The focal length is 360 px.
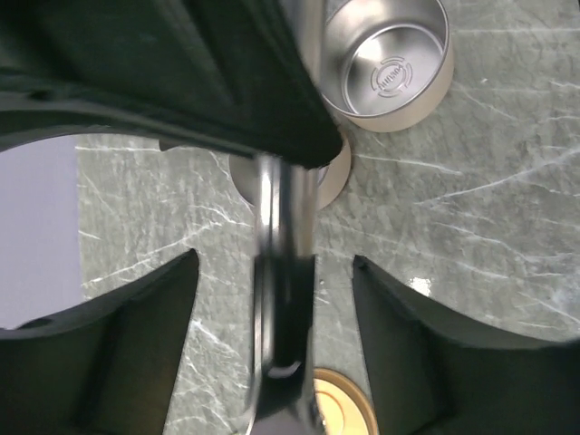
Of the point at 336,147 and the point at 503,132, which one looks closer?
the point at 336,147

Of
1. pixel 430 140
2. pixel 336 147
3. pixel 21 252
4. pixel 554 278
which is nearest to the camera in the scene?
pixel 336 147

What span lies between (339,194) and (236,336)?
216 mm

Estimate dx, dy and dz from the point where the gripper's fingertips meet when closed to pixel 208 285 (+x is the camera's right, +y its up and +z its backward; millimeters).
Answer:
(-98, -68, -310)

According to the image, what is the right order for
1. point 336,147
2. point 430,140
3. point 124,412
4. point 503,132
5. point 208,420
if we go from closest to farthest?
point 124,412 < point 336,147 < point 503,132 < point 430,140 < point 208,420

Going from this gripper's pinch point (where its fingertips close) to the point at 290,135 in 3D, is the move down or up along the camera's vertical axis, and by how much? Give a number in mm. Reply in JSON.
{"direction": "up", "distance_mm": 42}

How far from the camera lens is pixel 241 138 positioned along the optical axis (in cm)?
9.9

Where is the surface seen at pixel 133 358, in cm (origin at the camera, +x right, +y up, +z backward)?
(-3.9, -3.5, -8.8)

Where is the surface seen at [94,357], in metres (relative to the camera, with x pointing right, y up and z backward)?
(-0.039, -0.028, -0.071)

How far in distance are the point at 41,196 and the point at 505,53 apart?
66.1cm

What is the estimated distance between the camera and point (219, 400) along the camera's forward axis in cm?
44.4

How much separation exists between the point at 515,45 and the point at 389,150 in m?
0.14

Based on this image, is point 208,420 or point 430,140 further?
point 208,420

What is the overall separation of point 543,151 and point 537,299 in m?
0.12

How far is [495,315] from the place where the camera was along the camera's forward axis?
30.2 centimetres

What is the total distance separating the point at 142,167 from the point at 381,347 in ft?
1.68

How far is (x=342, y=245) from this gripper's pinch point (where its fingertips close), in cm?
23.2

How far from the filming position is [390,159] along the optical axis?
1.154 ft

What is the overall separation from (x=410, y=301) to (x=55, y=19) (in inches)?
4.25

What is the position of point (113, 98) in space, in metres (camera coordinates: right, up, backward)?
(-0.042, 0.029, -0.084)

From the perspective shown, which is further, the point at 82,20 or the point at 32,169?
the point at 32,169

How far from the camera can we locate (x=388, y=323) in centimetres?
9.4

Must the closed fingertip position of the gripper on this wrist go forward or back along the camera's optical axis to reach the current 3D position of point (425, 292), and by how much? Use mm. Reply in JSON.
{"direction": "forward", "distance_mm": 181}

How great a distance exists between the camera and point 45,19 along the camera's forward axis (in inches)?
3.02

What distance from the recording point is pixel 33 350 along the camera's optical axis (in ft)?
0.18

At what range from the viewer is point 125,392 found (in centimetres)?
8.4

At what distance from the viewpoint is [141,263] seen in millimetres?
526
